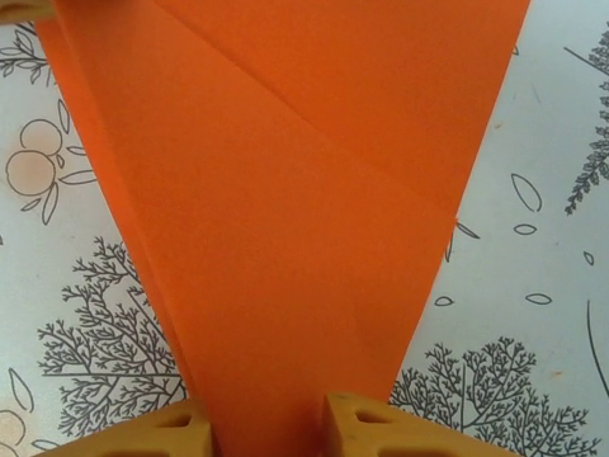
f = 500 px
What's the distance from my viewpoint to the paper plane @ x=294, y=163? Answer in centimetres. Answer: 9.4 centimetres
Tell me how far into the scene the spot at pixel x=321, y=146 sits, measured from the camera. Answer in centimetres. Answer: 9.8 centimetres
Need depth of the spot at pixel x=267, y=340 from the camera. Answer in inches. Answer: 3.6 inches
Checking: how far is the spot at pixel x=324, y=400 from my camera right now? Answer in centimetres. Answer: 9.1 centimetres
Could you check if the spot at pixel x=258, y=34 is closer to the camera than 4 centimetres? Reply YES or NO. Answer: NO
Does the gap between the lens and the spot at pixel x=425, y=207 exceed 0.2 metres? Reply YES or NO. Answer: NO
